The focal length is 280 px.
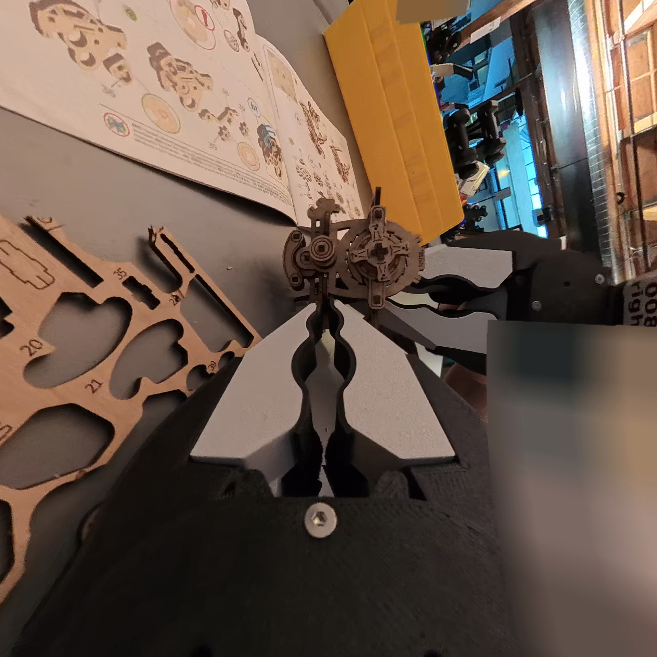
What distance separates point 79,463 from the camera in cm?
7.3

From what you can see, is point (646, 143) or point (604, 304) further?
point (646, 143)

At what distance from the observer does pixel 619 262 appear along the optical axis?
445.0 cm

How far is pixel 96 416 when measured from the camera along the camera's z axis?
7.8cm

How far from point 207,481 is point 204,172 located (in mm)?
129

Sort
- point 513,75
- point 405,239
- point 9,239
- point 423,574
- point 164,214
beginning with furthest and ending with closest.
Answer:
point 513,75
point 405,239
point 164,214
point 9,239
point 423,574

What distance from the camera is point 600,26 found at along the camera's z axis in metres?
3.760

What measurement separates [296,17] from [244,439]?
39.1cm

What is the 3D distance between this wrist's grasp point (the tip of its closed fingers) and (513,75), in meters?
7.055

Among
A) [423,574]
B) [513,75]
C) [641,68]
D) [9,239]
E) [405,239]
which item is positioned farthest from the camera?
[513,75]

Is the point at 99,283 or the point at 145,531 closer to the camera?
the point at 145,531

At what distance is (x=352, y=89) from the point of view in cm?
34.5

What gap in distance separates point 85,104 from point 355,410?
0.435ft

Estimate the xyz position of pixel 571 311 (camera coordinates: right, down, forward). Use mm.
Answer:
(144, -10, 164)

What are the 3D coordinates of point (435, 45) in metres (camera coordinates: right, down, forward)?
(1.451, -3.830, 3.728)

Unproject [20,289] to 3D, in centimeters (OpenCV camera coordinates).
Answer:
(-7.6, -1.0, 6.8)

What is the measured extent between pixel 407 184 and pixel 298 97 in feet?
0.598

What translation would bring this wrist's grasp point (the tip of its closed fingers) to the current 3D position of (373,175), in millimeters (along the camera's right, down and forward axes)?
(62, -193, 221)

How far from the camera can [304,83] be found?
0.256 metres

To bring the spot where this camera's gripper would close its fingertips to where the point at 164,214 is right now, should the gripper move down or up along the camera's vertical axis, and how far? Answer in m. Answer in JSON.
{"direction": "up", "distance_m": 0.031}

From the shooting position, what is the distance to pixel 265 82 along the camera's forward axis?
18.1 centimetres

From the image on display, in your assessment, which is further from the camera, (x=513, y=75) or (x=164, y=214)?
(x=513, y=75)

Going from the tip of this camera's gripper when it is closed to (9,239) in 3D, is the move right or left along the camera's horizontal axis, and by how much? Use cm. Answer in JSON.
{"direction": "left", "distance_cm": 7.7}

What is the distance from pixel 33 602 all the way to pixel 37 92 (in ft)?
0.441

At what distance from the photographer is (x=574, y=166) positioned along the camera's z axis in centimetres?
452.9

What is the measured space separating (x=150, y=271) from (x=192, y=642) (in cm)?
10.0

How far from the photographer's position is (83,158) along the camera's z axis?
0.089 m
